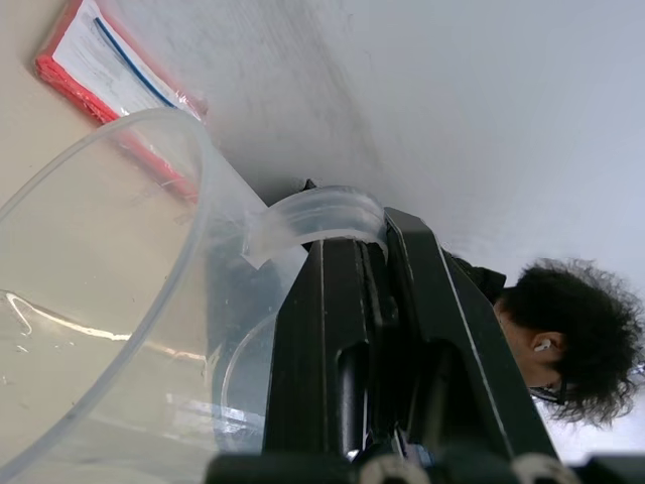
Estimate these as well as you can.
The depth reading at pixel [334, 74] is 70.2 centimetres.
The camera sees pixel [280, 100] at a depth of 72.6 centimetres.
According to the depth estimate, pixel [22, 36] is 38.3 centimetres from the camera.
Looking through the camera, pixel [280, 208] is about 8.4 centimetres away.
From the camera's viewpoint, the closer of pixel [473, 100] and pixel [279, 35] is pixel [279, 35].
